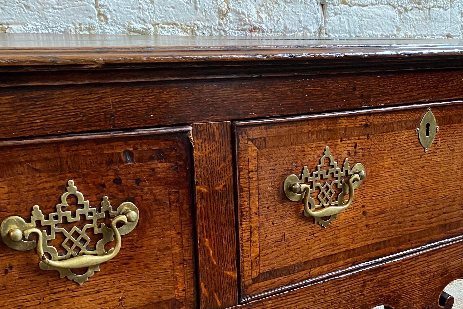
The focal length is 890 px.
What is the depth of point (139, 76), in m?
0.995
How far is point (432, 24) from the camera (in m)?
1.972
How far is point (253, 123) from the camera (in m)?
1.080
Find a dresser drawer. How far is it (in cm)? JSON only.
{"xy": [383, 182], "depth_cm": 122.3}
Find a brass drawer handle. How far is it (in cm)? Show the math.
Location: (325, 188)
Opposite edges: (291, 201), (364, 170)
Apparent size = sqrt((364 - 291)**2 + (201 - 170)**2) = 79 px
True size ~ 10.4 cm
Depth = focal length * true size / apparent size = 890 * 10.4 / 79 = 117.2 cm
